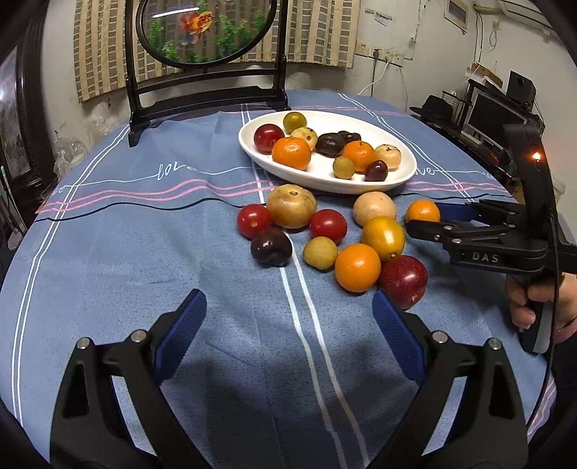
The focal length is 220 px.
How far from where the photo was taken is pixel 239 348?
122 millimetres

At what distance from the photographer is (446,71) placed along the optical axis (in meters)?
0.947

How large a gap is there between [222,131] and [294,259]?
289 millimetres

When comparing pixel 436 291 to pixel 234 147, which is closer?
pixel 436 291

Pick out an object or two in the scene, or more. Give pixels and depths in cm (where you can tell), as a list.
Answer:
- red plum (403, 279): 13.7 cm
- round goldfish panel (207, 30)
- dark plum (271, 247): 16.4 cm
- white oval plate (398, 180)

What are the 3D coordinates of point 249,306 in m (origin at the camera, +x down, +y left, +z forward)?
(0.054, 0.027, 0.146)

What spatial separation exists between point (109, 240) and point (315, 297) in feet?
0.672

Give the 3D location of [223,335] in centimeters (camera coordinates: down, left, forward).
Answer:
(6.9, 4.2, 12.7)

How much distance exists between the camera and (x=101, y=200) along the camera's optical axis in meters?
0.207

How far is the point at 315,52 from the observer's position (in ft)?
2.469

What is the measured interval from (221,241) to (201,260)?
0.026 meters

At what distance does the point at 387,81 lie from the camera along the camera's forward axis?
3.350ft

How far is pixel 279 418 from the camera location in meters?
0.092

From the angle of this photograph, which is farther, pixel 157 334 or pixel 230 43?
pixel 230 43

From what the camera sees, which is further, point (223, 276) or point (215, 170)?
point (215, 170)

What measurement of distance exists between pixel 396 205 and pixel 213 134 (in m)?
0.308

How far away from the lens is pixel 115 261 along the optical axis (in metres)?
0.157

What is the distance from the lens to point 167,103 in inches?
15.22
